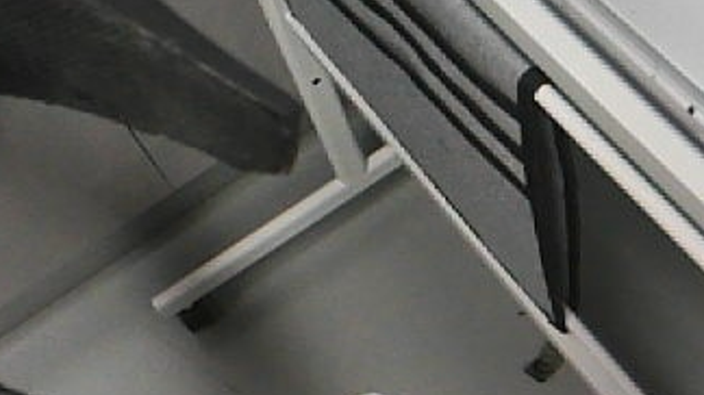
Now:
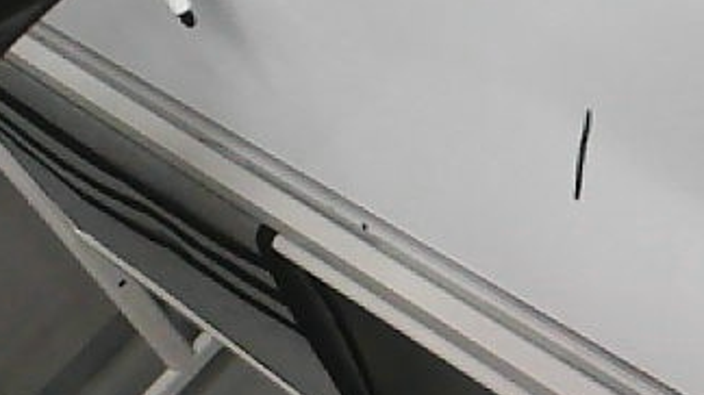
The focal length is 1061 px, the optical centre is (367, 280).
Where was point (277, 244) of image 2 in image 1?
[540, 93]
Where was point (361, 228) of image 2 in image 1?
[684, 110]
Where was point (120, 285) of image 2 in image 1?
[314, 82]
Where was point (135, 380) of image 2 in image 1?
[304, 181]
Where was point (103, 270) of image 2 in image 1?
[301, 62]
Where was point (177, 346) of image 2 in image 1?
[349, 152]
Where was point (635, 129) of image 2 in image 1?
out of view
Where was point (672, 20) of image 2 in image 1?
out of view
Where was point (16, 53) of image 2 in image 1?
out of view
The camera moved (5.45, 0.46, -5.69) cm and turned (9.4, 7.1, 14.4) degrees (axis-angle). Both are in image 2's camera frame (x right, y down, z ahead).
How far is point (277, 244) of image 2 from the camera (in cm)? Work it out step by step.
In image 1: (540, 93)
Lens distortion: small
With the camera's turn undone = (540, 93) rotated by (-9.4, -7.1, -14.4) degrees = (377, 249)
Disparity in x = 377 - 277 = 100 px
Pixels from centre = 377 - 367 = 10 px
Depth = (focal length * move right - pixels from centre * move ahead) / disparity = (1061 * 5.45 - 10 * (-5.69)) / 100 = (5782.45 - (-56.9)) / 100 = 5839.35 / 100 = 58.4 cm
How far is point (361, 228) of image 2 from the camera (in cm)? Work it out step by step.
In image 1: (684, 110)
Lens distortion: small
With the camera's turn undone = (684, 110) rotated by (-9.4, -7.1, -14.4) degrees = (514, 232)
Disparity in x = 514 - 361 = 153 px
Pixels from centre = 514 - 367 = 147 px
Depth = (focal length * move right - pixels from centre * move ahead) / disparity = (1061 * 5.45 - 147 * (-5.69)) / 153 = (5782.45 - (-836.43)) / 153 = 6618.88 / 153 = 43.3 cm
